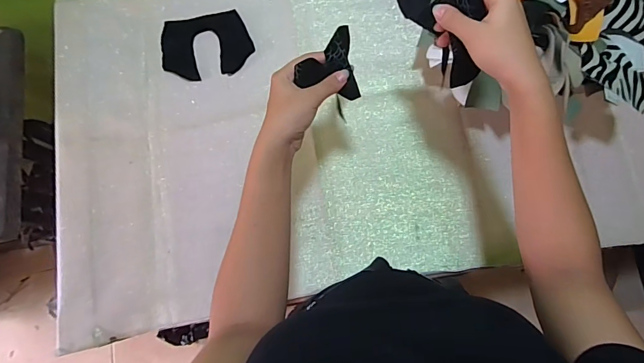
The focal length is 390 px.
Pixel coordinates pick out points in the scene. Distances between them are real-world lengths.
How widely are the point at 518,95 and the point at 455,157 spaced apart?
0.325 m

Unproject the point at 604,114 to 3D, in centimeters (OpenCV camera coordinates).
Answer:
(49.1, -11.7, 61.2)

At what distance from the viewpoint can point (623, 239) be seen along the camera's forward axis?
1.885 feet

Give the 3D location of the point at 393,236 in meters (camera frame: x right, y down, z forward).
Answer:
(0.120, 0.091, 0.627)

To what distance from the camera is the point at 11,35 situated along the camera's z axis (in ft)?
2.597

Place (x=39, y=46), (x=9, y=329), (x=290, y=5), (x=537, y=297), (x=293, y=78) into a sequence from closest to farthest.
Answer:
(x=537, y=297) < (x=293, y=78) < (x=290, y=5) < (x=39, y=46) < (x=9, y=329)

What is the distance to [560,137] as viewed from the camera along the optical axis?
33.1 cm

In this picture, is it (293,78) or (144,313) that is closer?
(293,78)

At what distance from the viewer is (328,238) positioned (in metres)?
0.638

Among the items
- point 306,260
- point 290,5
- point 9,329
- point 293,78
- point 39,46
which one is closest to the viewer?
point 293,78

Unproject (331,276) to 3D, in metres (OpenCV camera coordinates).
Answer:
(0.020, 0.151, 0.620)

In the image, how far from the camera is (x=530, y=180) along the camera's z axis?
35.1cm

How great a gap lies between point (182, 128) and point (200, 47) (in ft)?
0.501

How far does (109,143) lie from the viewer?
0.720m

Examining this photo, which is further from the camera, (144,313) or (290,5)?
(290,5)

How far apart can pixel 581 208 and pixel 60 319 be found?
0.738m

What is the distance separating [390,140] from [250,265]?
1.148 feet

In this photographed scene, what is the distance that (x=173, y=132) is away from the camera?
0.706 metres

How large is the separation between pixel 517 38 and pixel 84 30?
75.2cm

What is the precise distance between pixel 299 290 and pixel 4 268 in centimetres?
134.0

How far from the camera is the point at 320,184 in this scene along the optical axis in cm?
65.6

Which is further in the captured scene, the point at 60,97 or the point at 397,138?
the point at 60,97

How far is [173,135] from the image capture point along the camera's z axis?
2.313ft
